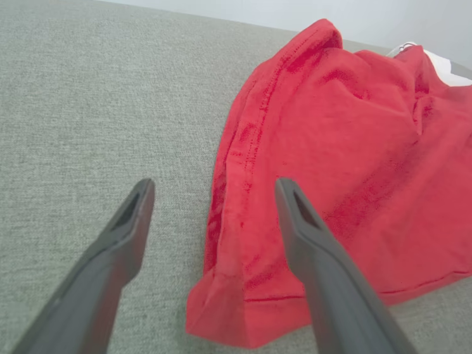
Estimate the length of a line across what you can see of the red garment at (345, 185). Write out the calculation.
Actual span ~ 19.0 cm
Edge pixels: (279, 52), (403, 300)
Apparent span = sqrt((403 - 279)**2 + (300 - 52)**2) = 277 px
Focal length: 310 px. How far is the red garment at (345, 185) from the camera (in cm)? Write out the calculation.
Distance from the camera = focal length * actual span / apparent span = 310 * 19.0 / 277 = 21.3 cm
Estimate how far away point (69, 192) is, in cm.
15.8
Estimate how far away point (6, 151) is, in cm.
16.4
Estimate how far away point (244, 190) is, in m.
0.169
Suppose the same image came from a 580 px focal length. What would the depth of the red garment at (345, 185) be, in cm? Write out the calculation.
Distance from the camera = focal length * actual span / apparent span = 580 * 19.0 / 277 = 39.8 cm
